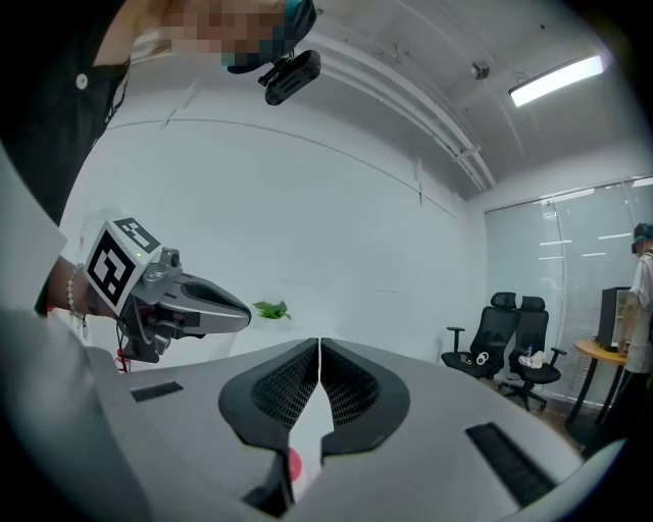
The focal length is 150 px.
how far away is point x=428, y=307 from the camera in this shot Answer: Roughly 1391 mm.
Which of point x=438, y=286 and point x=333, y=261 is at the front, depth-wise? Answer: The closer one is point x=333, y=261.
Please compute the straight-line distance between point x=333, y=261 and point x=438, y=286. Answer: The distance is about 1284 mm.
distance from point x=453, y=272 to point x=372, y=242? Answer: Roughly 1325 mm in a straight line.
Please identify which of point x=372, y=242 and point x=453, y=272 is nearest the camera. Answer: Should be point x=372, y=242.
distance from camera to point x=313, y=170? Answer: Estimated at 1012 mm.
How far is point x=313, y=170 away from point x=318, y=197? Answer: I'd say 212 mm.
